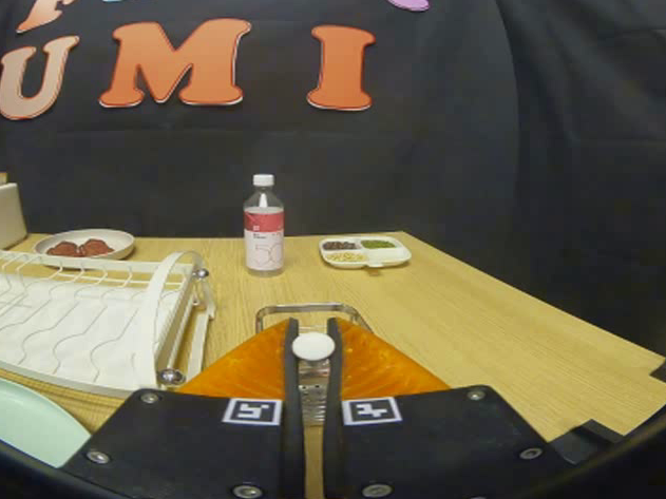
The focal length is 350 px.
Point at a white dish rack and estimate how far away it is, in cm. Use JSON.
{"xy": [70, 320], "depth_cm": 31.6}
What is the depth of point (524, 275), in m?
0.805
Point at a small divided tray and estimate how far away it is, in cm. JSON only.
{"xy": [380, 251], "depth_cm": 60.8}
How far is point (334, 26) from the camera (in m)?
0.733
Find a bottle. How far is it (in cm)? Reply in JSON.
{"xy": [263, 209], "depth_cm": 50.4}
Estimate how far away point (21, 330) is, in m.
0.264
